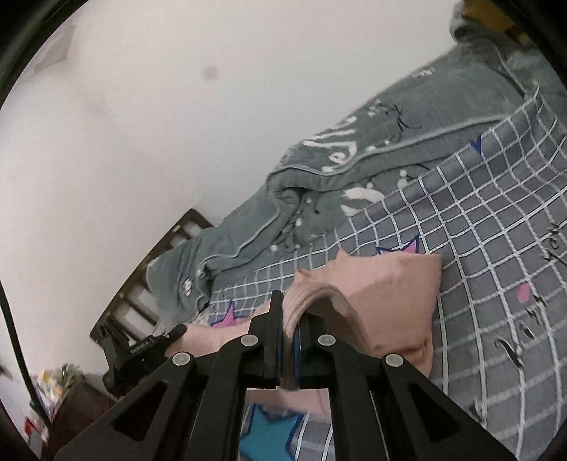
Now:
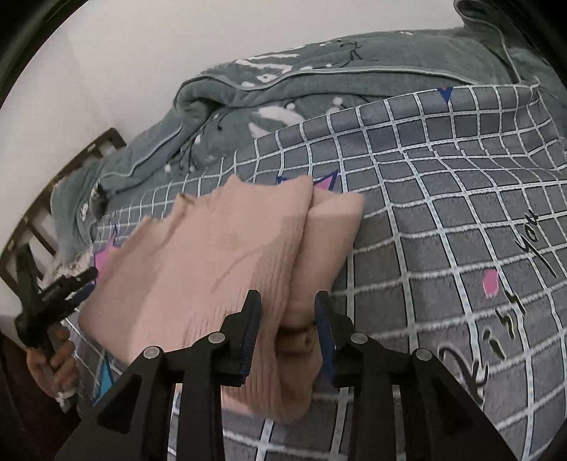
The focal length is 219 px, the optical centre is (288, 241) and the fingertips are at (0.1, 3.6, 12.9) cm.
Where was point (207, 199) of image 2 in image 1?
[323, 271]
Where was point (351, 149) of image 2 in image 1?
[422, 212]
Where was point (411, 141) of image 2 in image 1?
[463, 193]
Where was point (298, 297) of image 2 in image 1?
[409, 328]
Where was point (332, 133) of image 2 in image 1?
[407, 204]
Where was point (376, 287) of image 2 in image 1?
[456, 314]
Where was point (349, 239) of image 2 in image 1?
[436, 285]
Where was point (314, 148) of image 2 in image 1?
[396, 217]
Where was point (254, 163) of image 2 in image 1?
[354, 237]
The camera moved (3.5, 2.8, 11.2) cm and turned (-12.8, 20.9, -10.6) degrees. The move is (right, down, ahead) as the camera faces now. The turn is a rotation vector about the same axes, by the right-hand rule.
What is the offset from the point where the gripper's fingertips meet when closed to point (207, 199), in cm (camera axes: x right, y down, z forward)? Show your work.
Same point in image 1: (323, 271)
Lens distortion: too large to triangulate
Depth by eye ≈ 32.4 cm
Right of the camera ≈ -12.7 cm
Down from the camera ≈ -6.7 cm
From the fingertips = (right, down, depth) - fingertips = (-12.7, -6.7, 32.4) - (0.1, 3.6, 12.9) = (-12.8, -10.3, 19.5) cm
Between the fingers? no
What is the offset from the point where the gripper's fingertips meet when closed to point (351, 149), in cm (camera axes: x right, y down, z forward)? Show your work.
Same point in image 1: (422, 212)
Lens distortion: too large to triangulate
Depth by eye ≈ 27.4 cm
Right of the camera ≈ 8.7 cm
Down from the camera ≈ -12.8 cm
From the fingertips = (right, down, depth) - fingertips = (8.7, -12.8, 27.4) - (0.1, 3.6, 12.9) = (8.6, -16.4, 14.5) cm
Between the fingers? no
